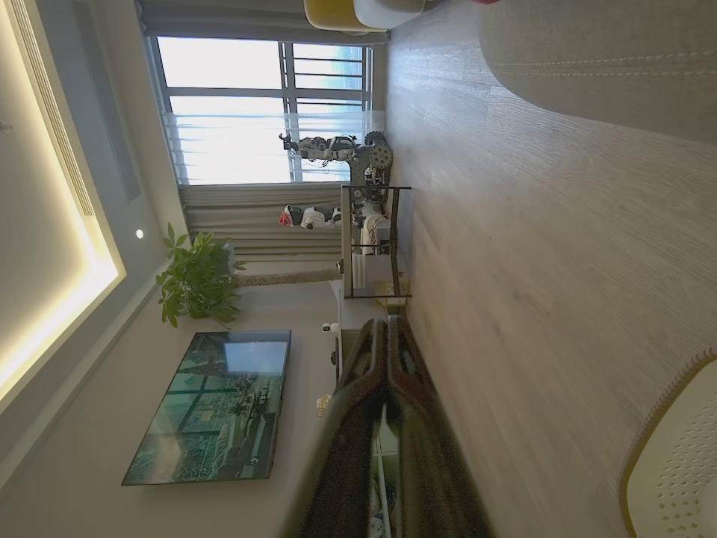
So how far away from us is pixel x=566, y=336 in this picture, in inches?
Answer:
31.3
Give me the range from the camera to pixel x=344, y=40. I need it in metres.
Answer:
3.359
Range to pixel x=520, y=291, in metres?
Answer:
1.009
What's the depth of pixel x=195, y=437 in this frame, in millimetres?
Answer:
2387
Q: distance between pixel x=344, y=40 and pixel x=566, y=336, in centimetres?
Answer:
345.2
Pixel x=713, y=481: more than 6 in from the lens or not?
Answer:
Yes
